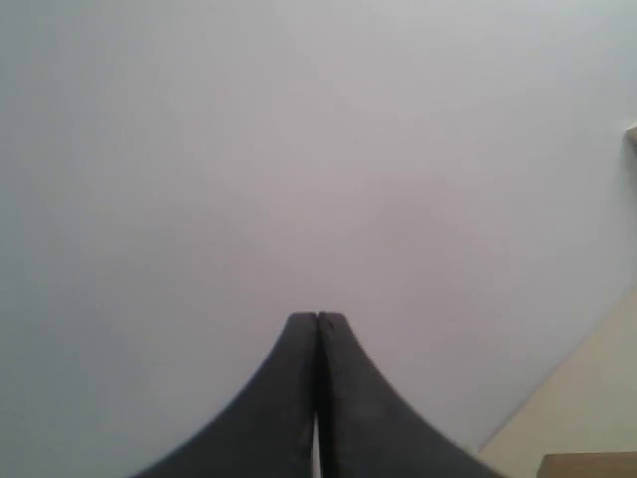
**Question:** Along the viewing direction, how far away is the surface at (130, 384) (millimeters)? Reply in plain English.
**Answer:** The distance from the camera to the surface at (130, 384) is 694 mm.

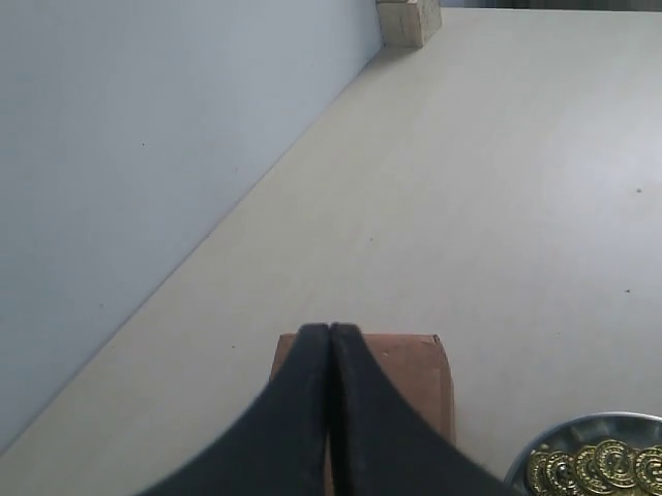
**Question:** Along the viewing direction, how far away is the surface at (47, 314) (millimeters)? Reply in plain English.
**Answer:** The distance from the camera to the surface at (47, 314) is 554 mm.

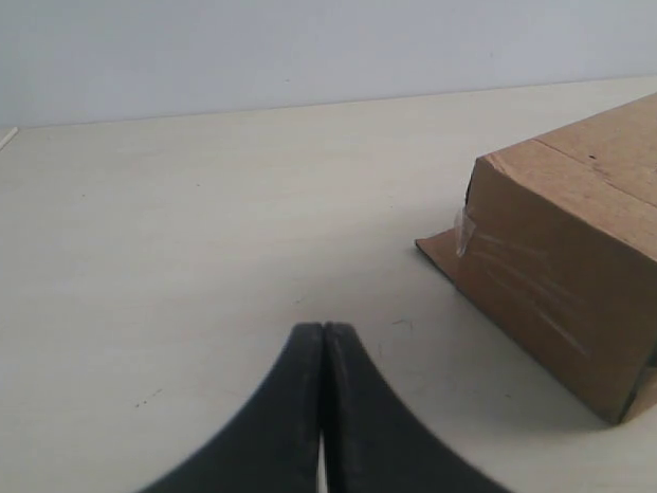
**Question:** Along the viewing direction, how far away is the surface at (546, 52) (millimeters)? Reply in plain English.
**Answer:** The distance from the camera to the surface at (546, 52) is 644 mm.

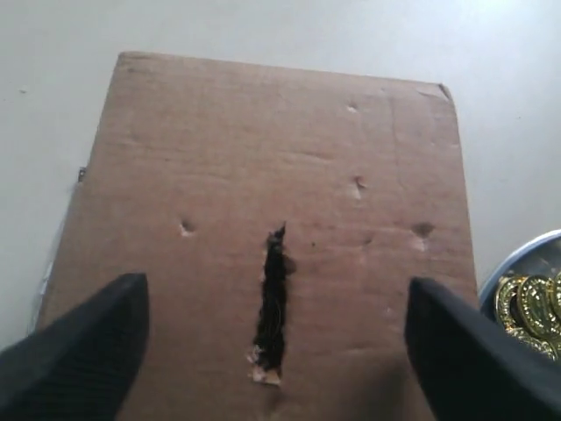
**Question:** Along the viewing direction, how far away is the surface at (294, 378) (millimeters)? Reply in plain English.
**Answer:** The distance from the camera to the surface at (294, 378) is 128 mm.

